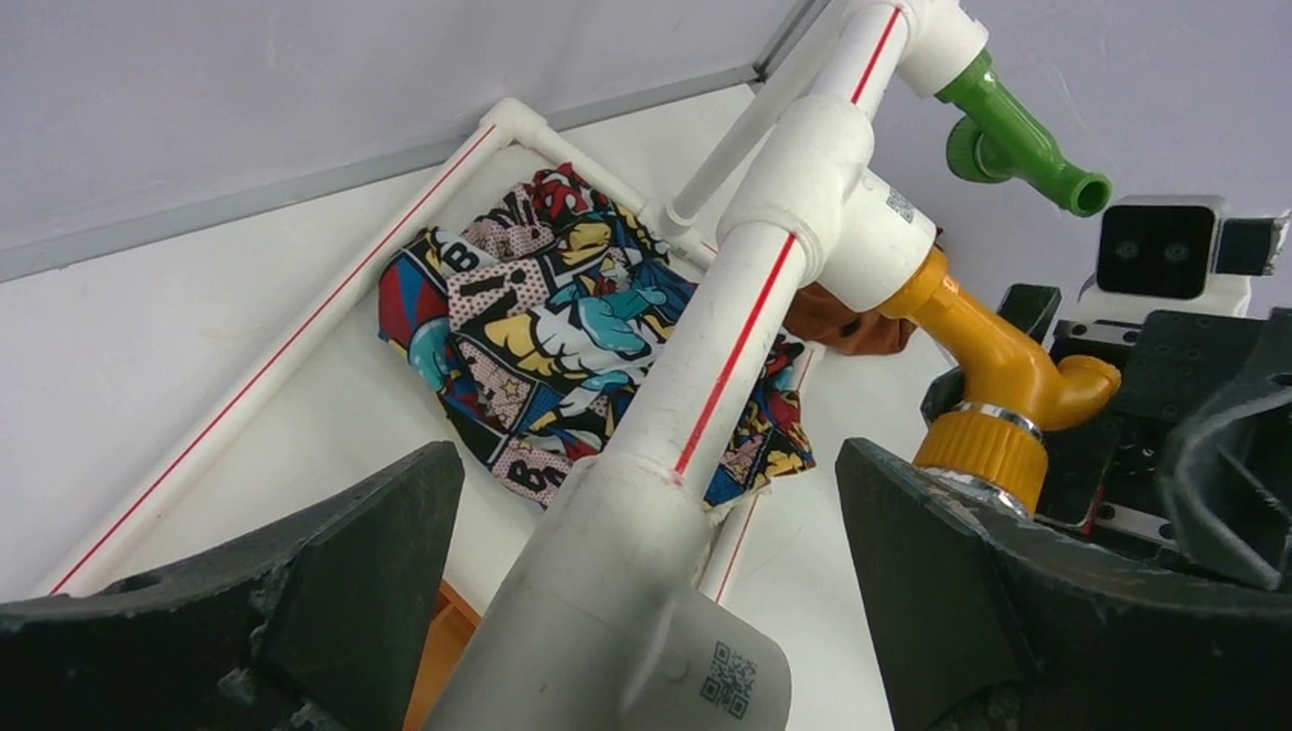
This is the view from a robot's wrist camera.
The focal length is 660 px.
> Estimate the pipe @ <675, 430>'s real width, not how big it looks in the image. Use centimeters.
2.3 cm
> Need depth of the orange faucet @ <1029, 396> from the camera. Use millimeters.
217 mm
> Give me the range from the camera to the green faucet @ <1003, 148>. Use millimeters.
315 mm
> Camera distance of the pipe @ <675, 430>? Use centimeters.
14.8 cm
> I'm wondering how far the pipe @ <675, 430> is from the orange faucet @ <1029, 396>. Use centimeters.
13.9 cm
